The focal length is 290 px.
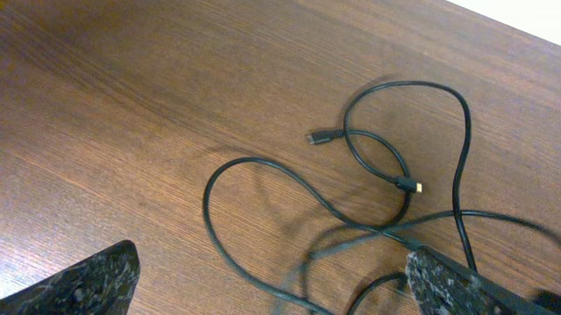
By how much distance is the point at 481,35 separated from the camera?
1.517ft

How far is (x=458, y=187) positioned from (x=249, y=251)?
25.9cm

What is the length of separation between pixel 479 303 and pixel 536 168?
1.369 ft

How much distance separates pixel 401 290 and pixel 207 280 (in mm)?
193

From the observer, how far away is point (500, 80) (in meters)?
0.426

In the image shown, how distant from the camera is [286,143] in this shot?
336 millimetres

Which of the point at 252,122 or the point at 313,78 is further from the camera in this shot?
the point at 313,78

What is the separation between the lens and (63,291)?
2.42 inches

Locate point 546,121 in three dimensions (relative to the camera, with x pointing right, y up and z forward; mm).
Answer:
(381, 53, 404)

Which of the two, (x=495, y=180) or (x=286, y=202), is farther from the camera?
(x=495, y=180)

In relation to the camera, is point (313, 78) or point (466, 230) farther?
point (313, 78)

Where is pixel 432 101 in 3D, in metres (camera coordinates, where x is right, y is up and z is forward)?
(0.209, 0.078, 0.391)

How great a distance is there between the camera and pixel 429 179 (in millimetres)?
342

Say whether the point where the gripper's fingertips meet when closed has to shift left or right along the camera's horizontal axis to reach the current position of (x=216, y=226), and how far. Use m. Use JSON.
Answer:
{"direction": "left", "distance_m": 0.064}

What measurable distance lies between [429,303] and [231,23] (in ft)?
1.346

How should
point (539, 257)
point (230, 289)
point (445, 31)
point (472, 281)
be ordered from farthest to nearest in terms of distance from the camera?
point (445, 31) > point (539, 257) > point (230, 289) > point (472, 281)

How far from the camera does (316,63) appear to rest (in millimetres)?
392

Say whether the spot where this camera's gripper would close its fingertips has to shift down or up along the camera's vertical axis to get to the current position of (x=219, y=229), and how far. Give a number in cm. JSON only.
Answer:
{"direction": "down", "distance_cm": 3.9}

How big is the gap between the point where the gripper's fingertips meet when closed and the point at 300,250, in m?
0.205

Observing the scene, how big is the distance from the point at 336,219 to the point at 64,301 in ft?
0.887

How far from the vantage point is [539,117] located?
406 millimetres

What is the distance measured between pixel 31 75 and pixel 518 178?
23.90 inches

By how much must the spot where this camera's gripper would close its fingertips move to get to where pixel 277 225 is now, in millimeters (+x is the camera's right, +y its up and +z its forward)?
(-3, -37, 202)

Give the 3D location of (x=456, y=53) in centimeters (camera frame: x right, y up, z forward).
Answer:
(27.1, 16.2, 43.6)

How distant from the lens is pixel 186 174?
30.6cm

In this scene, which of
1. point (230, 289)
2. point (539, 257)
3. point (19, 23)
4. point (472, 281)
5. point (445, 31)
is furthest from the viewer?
point (445, 31)

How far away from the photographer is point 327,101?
36.8cm
